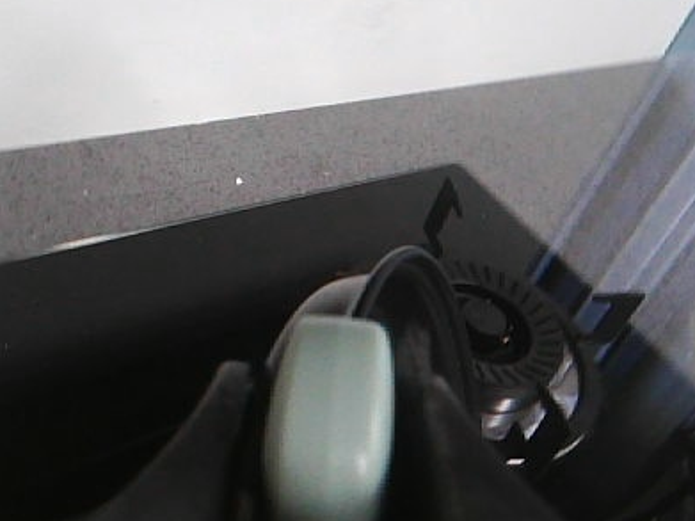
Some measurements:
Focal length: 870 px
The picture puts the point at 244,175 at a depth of 654 millimeters.
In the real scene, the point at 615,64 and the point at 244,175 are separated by 564 millimeters, point to point.
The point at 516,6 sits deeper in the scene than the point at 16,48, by 279 millimeters.
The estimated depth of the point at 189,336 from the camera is 520 millimeters.
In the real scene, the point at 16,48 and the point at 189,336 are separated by 208 millimeters, point to point.
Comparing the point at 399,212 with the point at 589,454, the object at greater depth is the point at 399,212.
